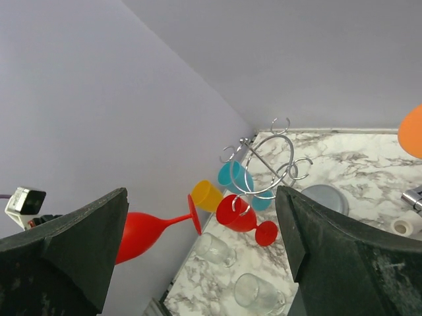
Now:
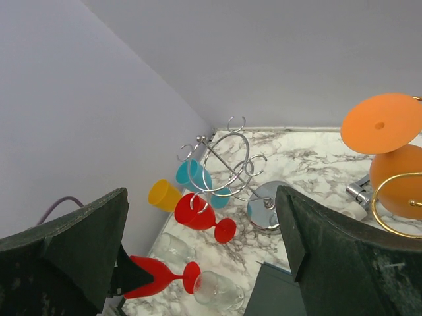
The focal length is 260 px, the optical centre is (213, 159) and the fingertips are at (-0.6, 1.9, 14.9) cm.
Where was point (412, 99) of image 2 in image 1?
out of view
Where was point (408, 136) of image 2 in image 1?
out of view
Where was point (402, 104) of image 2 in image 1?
out of view
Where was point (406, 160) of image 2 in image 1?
out of view
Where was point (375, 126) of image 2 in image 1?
out of view
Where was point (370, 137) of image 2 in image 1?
out of view
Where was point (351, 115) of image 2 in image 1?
[410, 117]
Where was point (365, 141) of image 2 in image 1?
out of view
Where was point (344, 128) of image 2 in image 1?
[402, 132]
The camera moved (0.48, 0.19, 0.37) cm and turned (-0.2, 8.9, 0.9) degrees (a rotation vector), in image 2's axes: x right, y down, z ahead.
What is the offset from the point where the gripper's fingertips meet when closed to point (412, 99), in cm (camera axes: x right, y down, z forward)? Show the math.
In image 1: out of view, so can't triangulate
Depth: about 25.2 cm
Right of the camera: about 19.7 cm
Down from the camera: about -5.9 cm
From the fingertips = (right, down, depth) - fingertips = (19.7, -5.9, 25.2) - (-0.6, 1.9, 14.9) = (20.3, -7.8, 10.3) cm
Between the fingers? no
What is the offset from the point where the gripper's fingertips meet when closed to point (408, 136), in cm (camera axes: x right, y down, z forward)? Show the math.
In image 1: out of view, so can't triangulate
Depth: about 23.7 cm
Right of the camera: about 18.1 cm
Down from the camera: about -2.2 cm
From the fingertips = (right, down, depth) - fingertips = (18.1, -2.2, 23.7) - (-0.6, 1.9, 14.9) = (18.7, -4.1, 8.8) cm
Between the fingers? no
